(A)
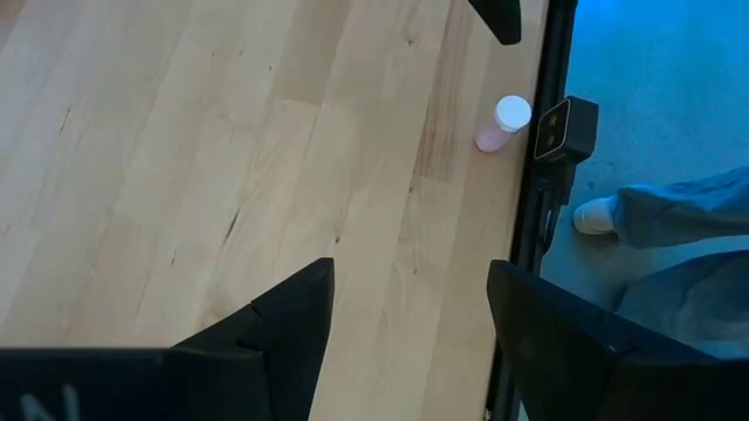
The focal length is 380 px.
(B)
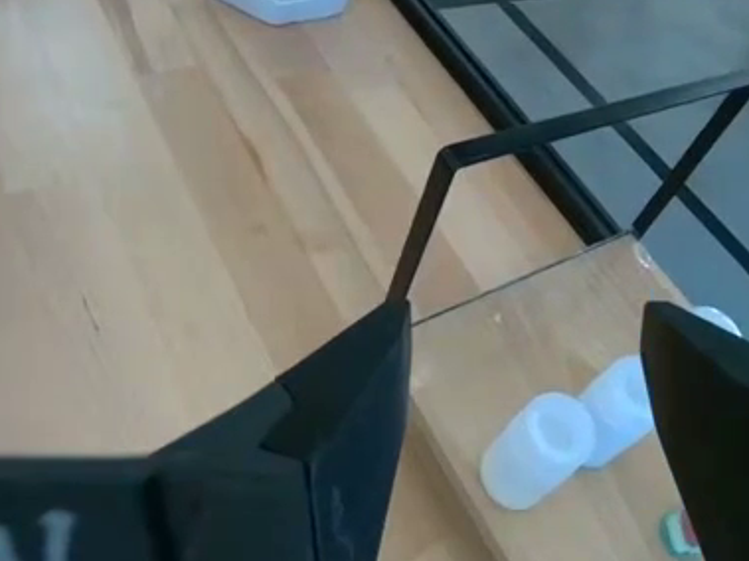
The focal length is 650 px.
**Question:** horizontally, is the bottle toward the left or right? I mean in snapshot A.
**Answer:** right

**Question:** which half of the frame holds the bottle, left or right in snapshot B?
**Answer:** right

